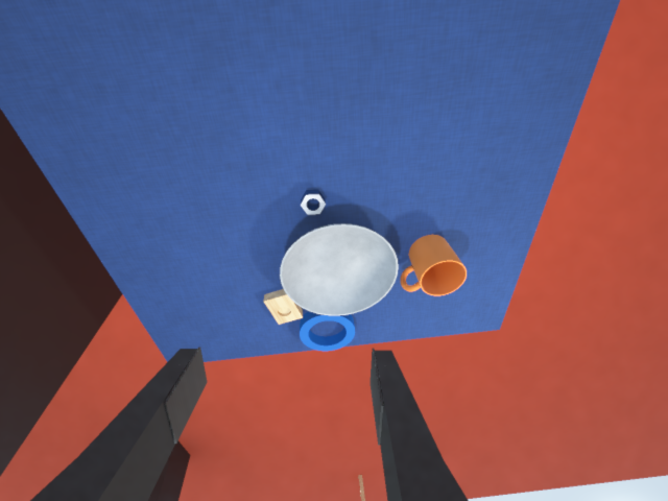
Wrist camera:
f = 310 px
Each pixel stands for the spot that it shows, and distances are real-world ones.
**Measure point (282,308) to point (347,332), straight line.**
0.14 meters

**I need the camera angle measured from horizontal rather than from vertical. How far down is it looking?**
54 deg

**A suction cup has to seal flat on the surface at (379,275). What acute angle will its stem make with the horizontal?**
44 deg

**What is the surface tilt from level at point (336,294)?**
42 deg

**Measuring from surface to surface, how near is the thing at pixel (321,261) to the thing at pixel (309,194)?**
0.02 meters

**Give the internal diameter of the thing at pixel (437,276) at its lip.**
0.07 meters

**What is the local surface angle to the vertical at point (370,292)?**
36 deg

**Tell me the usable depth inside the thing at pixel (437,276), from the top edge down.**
0.07 meters

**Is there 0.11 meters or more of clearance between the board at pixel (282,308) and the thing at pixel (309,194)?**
Yes

